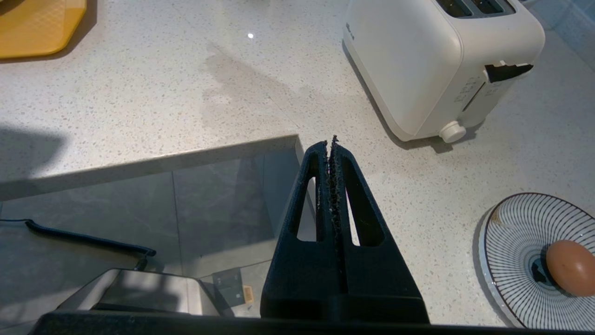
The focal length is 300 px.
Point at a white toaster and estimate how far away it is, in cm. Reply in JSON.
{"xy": [443, 52], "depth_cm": 28.4}
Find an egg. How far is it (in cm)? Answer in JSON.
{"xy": [569, 257], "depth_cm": 28.2}
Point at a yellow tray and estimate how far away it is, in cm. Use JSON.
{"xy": [38, 21], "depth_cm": 44.2}
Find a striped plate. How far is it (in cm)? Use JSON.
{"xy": [533, 220], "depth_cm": 30.7}
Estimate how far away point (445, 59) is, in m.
0.287
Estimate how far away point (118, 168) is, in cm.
34.7
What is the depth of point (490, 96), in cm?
33.4
